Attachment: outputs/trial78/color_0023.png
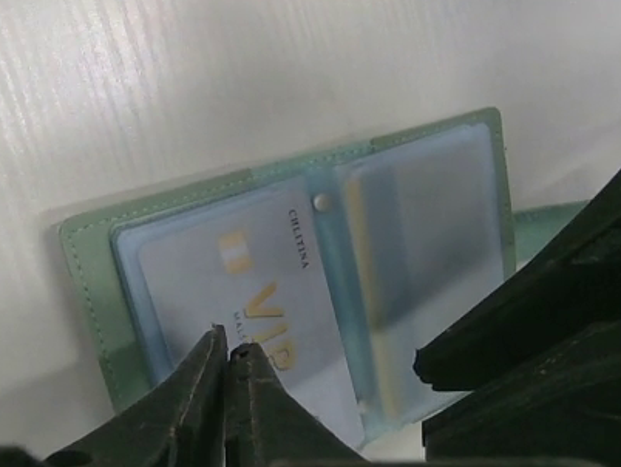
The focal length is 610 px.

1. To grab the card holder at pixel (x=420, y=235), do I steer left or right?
right
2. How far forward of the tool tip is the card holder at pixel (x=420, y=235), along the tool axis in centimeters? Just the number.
6.2
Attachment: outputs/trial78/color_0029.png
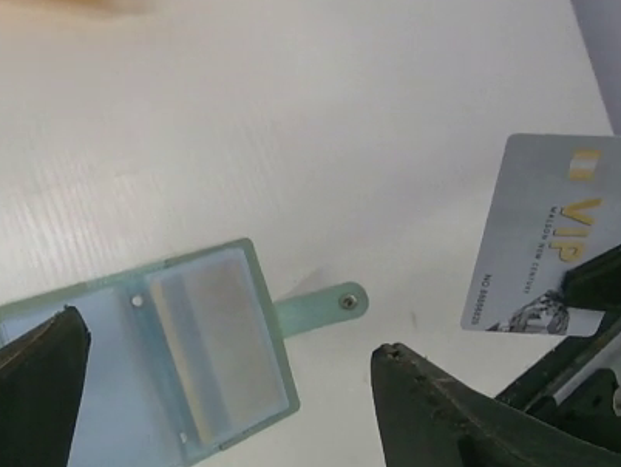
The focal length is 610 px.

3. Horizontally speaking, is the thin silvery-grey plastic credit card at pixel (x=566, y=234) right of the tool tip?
Yes
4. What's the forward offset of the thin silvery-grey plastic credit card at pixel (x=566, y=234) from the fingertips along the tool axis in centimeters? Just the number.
7.0
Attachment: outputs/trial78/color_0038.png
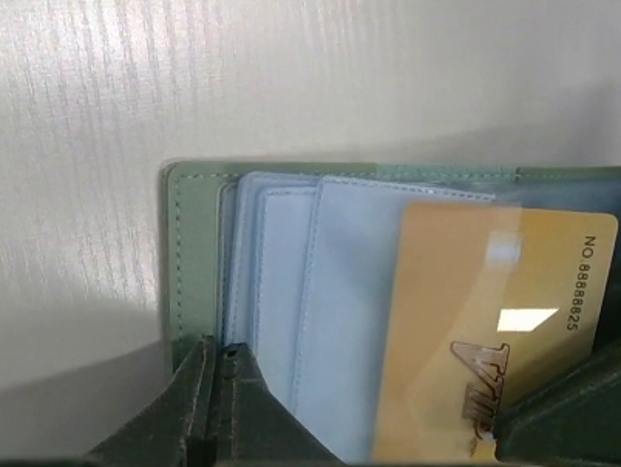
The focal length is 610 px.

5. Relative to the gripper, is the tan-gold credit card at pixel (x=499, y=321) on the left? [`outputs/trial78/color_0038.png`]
No
